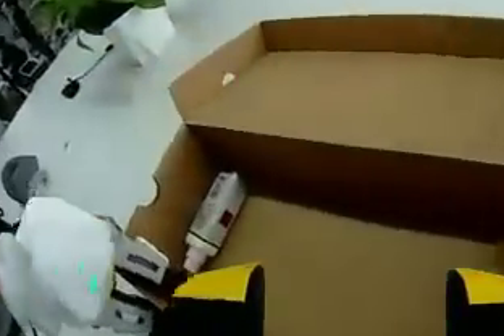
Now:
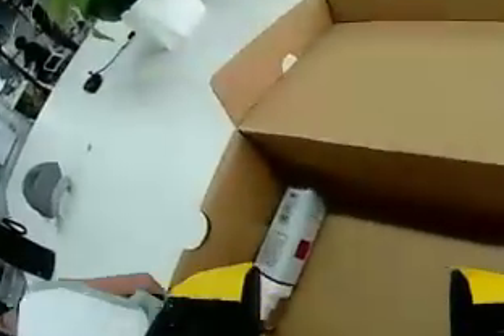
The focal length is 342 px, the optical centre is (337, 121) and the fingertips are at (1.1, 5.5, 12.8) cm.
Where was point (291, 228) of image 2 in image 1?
[219, 201]
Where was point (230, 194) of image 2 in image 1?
[175, 171]
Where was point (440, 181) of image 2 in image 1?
[333, 171]
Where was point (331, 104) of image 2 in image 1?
[258, 111]
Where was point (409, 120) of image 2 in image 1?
[312, 124]
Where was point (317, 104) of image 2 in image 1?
[246, 108]
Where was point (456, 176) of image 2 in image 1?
[344, 167]
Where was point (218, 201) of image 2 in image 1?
[167, 174]
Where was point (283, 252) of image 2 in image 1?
[211, 218]
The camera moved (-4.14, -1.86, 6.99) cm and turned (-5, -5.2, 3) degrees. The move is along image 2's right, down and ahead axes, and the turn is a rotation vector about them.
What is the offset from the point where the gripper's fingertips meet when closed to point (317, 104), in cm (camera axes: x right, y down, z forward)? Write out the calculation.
Same point in image 1: (246, 108)
Lens distortion: too large to triangulate
Estimated depth ≈ 24.5 cm
Right of the camera = (x - centre x) * depth / focal length = (317 - 337) * 24.5 / 342 = -1.4 cm
Down from the camera = (y - centre y) * depth / focal length = (104 - 121) * 24.5 / 342 = -1.2 cm
From the fingertips = (right, down, depth) - fingertips = (-1.4, -1.2, 24.5) - (1.1, 5.5, 12.8) = (-2.5, -6.7, 11.7) cm
Is that point where the fingertips would close? no
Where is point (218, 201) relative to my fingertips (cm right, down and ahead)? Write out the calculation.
Same point in image 1: (167, 174)
Lens distortion: too large to triangulate
Estimated depth ≈ 23.4 cm
Right of the camera ≈ -8.7 cm
Down from the camera ≈ 5.9 cm
From the fingertips = (right, down, depth) - fingertips = (-8.7, 5.9, 23.4) - (1.1, 5.5, 12.8) = (-9.8, 0.4, 10.6) cm
Is that point where the fingertips would close? no
